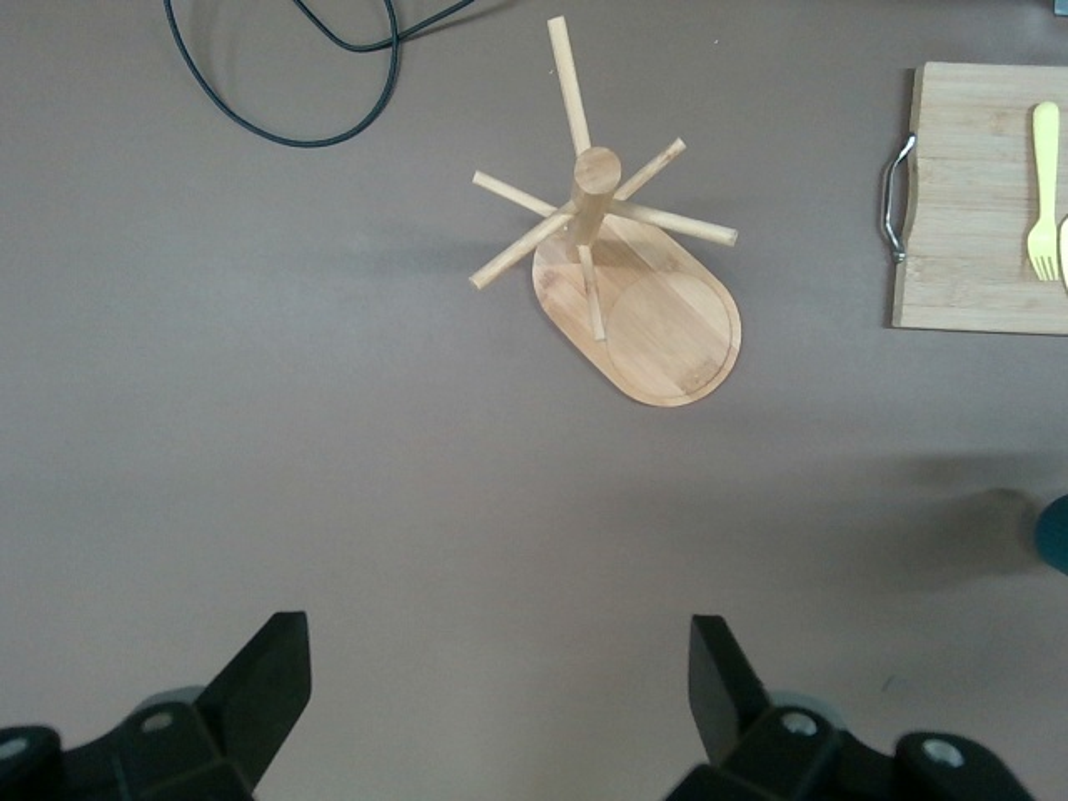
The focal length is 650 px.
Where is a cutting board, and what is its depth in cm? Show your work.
Pixel: (965, 279)
Edge pixels: (979, 331), (989, 66)
Size in pixels = √((989 − 979)² + (331 − 66)²) = 265 px
Physical size ≈ 24.0 cm
Distance = focal length × physical size ÷ size in pixels = 650 × 24.0 ÷ 265 = 58.9 cm
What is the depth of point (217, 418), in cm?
63.8
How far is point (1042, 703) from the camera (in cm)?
65.5
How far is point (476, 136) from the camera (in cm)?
61.2
